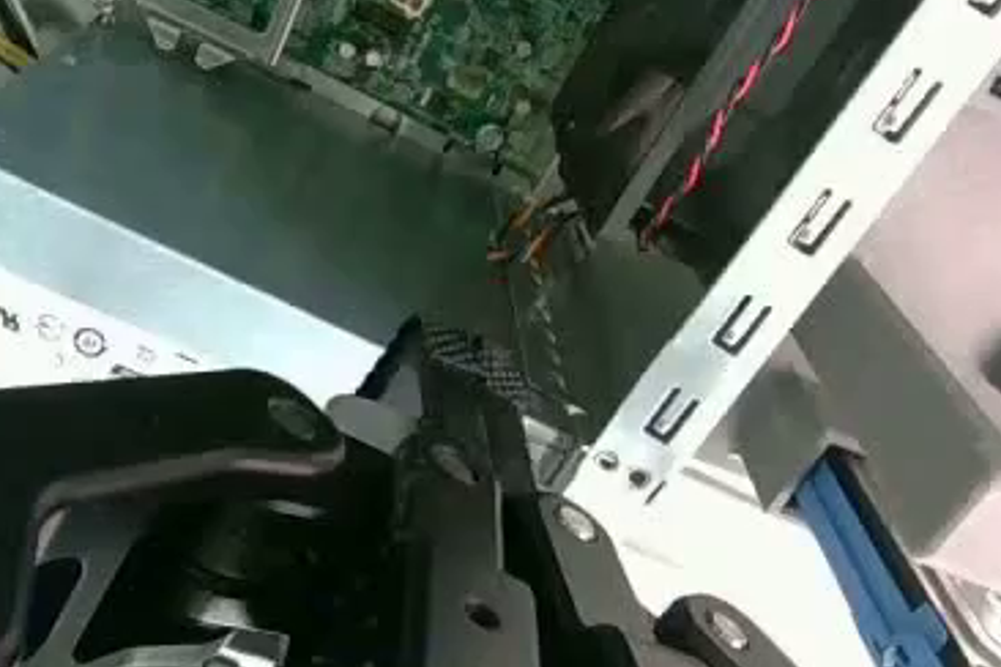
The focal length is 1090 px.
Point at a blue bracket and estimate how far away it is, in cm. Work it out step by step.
Location: (903, 635)
Edges: (861, 632), (923, 598)
Size in the image = √((923 - 861)² + (632 - 598)²) = 71 px
True size ≈ 1.9 cm
Distance from the camera = focal length · true size / size in the image = 1090 · 1.9 / 71 = 29.2 cm
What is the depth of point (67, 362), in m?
0.222
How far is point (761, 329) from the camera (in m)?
0.195
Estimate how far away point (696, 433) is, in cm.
20.8
